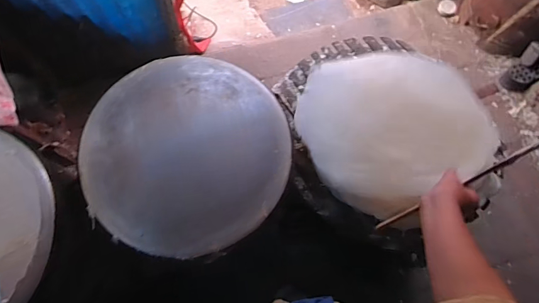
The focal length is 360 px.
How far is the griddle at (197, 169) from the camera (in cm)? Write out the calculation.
Edges: (77, 157), (291, 157)
Real size ≈ 38.7 cm
Size in the image = 291 - 77 = 214 px
Distance from the camera = focal length * real size / size in the image = 360 * 38.7 / 214 = 65.1 cm
